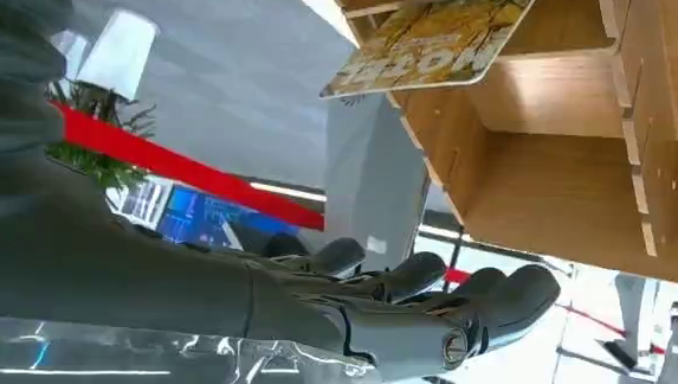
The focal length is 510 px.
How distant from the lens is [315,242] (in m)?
1.211

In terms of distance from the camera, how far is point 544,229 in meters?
0.238

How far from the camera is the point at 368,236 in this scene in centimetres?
117.6

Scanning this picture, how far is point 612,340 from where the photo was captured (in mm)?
2956

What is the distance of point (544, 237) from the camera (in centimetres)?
23.7

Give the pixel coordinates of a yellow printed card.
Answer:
(434, 44)

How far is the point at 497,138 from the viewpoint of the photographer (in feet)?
0.887
